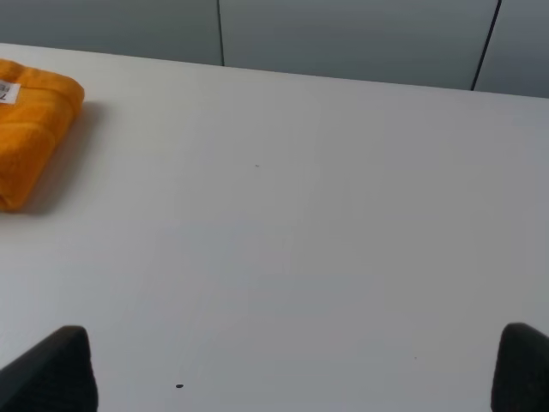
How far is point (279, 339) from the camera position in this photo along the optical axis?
0.427 meters

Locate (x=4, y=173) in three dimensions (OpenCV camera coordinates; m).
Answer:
(-0.256, -0.032, 0.498)

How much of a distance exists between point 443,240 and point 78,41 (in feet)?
2.050

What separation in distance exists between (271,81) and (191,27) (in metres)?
0.189

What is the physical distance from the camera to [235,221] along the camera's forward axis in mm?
509

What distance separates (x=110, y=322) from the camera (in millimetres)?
434

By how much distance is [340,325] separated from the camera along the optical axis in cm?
43.6

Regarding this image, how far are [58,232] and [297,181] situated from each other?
23.7cm

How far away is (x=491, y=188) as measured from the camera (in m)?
0.549

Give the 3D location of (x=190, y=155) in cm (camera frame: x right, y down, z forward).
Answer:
(-9.4, -5.7, 56.8)

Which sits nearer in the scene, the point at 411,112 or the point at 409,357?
the point at 409,357

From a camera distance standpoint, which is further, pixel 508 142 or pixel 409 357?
pixel 508 142

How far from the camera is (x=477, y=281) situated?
47.1 centimetres

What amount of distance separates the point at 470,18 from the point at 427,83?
0.111 metres

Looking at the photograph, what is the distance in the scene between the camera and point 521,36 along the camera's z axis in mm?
713

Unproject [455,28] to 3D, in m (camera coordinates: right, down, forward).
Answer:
(0.243, -0.244, 0.718)

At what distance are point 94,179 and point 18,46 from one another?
0.284 meters

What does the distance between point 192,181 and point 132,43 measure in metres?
0.362

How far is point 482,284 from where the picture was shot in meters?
0.469

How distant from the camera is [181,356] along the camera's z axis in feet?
1.363

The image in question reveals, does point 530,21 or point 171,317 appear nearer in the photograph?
point 171,317
